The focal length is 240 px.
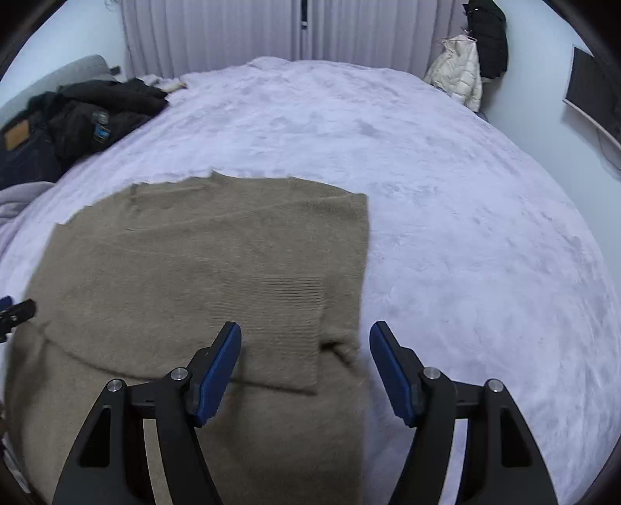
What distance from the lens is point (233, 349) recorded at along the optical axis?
0.105 metres

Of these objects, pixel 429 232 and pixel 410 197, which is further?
pixel 410 197

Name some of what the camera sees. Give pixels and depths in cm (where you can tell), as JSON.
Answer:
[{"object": "pale lilac bedspread", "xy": [446, 194], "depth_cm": 24.1}, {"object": "curtains", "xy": [217, 35]}, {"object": "cream puffer coat", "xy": [458, 70]}]

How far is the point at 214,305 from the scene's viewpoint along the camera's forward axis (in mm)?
164

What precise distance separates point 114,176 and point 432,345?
0.498 metres

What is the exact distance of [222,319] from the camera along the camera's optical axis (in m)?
0.157

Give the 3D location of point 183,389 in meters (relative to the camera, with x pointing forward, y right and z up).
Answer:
(0.066, -0.042, -0.043)

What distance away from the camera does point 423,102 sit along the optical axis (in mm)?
510

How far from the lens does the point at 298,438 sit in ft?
0.357

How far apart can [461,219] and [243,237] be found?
22.6 centimetres

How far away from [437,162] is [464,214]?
111 mm

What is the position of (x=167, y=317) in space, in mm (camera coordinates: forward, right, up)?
(159, -105, -41)

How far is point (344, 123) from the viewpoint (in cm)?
34.5

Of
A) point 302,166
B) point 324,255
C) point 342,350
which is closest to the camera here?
point 342,350

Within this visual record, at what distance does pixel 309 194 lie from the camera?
0.230 metres

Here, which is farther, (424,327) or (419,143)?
(419,143)

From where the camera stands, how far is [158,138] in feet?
1.176

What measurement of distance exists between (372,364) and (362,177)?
20.5 centimetres
